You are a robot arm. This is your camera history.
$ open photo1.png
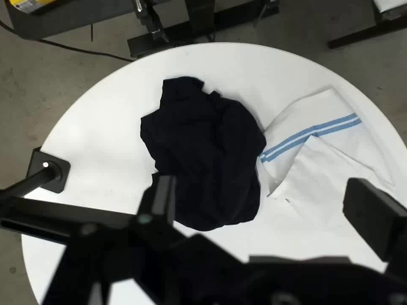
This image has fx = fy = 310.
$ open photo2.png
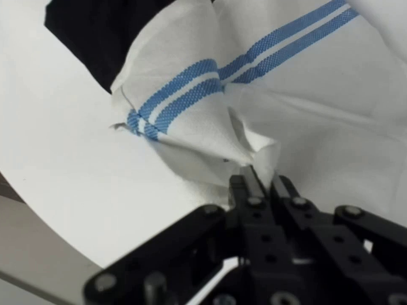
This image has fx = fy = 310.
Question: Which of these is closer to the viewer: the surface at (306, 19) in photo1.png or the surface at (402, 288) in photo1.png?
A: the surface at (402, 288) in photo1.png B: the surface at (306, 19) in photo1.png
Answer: A: the surface at (402, 288) in photo1.png

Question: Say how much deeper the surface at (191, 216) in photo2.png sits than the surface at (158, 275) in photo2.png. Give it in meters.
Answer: 0.03 m.

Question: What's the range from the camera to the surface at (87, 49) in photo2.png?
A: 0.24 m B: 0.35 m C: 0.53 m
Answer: B: 0.35 m

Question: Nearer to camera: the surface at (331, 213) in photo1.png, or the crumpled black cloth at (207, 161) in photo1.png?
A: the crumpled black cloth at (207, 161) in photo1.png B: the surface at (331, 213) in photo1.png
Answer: A: the crumpled black cloth at (207, 161) in photo1.png

